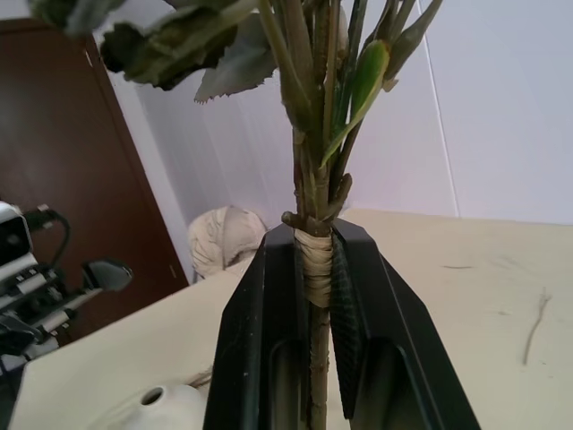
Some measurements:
Q1. i need the depth for point (320, 388)
[meters] A rough figure will do.
A1. roughly 0.10 m

Q2. How far would I have to move to get from point (316, 71) to point (372, 86) in a straight line, in meters? A rough figure will do.
A2. roughly 0.01 m

Q3. How far off is point (535, 307) from whoever took this picture, in meters? A rough figure will do.
A3. roughly 0.39 m

Q4. What's the range from the camera to point (341, 278), in meters? A rough figure will do.
A4. roughly 0.07 m

Q5. Point (372, 86) is how far from the camera, in meters? A rough figure will do.
A5. roughly 0.07 m

Q6. Between point (316, 71) and point (540, 361), which is further from where the shot was taken?
A6. point (540, 361)

